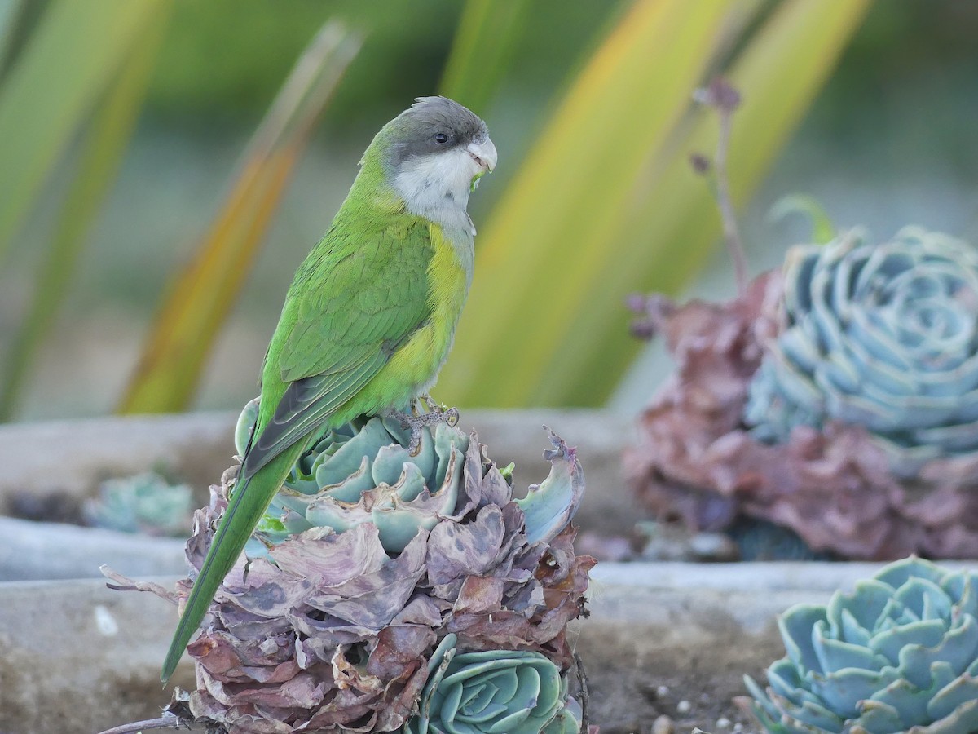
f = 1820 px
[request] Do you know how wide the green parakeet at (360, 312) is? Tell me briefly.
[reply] Roughly 6.9 cm.
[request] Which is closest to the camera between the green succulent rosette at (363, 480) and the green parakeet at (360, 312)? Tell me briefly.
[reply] Should be the green succulent rosette.
